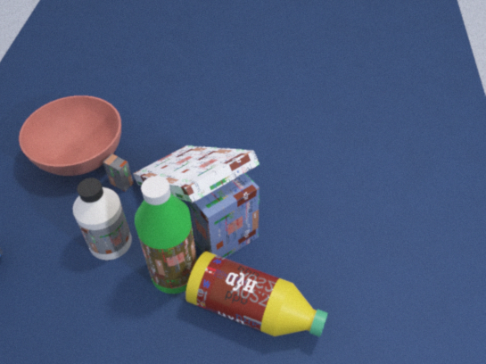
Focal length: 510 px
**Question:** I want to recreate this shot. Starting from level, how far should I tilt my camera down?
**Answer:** 50 degrees.

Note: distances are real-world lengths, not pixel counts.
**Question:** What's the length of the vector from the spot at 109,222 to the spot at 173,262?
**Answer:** 4.1 in.

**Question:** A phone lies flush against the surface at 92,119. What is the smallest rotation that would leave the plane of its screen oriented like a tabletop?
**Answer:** 53 degrees.

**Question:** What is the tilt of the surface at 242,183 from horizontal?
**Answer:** 0 degrees.

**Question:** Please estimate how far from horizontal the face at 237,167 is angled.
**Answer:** 52 degrees.

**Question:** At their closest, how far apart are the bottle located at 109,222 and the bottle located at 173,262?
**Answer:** 1.8 in.

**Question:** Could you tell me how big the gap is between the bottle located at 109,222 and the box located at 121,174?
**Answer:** 2.4 in.

